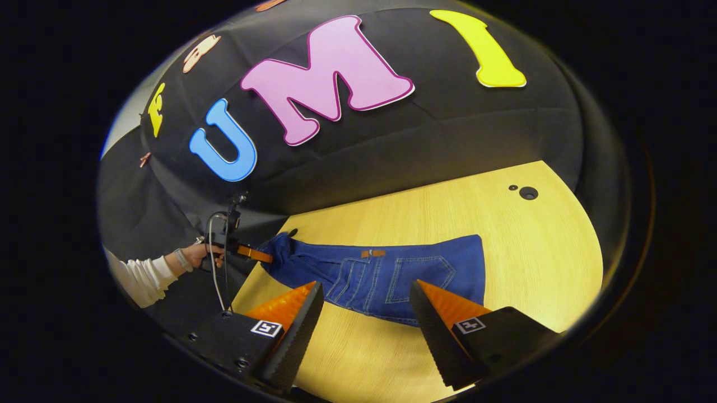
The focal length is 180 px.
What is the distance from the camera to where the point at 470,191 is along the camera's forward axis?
44.2 centimetres

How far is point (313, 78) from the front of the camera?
315 millimetres

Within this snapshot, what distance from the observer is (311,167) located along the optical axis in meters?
0.544

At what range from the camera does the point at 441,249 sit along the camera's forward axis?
1.159 ft

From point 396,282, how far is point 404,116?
431 mm

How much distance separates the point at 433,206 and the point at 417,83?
37.1cm

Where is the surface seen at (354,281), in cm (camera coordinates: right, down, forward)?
(-1.3, 21.0, 40.4)

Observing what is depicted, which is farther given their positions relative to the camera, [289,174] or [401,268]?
[289,174]

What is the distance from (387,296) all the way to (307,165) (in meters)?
0.475

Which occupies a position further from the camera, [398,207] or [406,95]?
[398,207]

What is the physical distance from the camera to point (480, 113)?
12.12 inches

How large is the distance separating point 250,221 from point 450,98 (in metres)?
1.015

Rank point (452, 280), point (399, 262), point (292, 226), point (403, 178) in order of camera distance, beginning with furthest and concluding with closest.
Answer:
point (292, 226), point (403, 178), point (399, 262), point (452, 280)

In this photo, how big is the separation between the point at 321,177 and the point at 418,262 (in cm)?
41.6

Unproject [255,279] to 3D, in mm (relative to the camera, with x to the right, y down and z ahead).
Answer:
(-429, 342, 589)

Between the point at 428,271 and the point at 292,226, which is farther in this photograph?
the point at 292,226

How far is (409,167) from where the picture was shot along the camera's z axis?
49.5 centimetres

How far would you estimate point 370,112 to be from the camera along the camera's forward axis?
14.82 inches

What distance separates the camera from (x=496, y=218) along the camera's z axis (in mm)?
332

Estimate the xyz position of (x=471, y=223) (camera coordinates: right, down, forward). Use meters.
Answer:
(0.269, 0.047, 0.369)

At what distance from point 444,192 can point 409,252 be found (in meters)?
0.239

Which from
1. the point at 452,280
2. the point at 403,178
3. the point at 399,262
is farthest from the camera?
the point at 403,178

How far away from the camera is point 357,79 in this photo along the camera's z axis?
12.23 inches
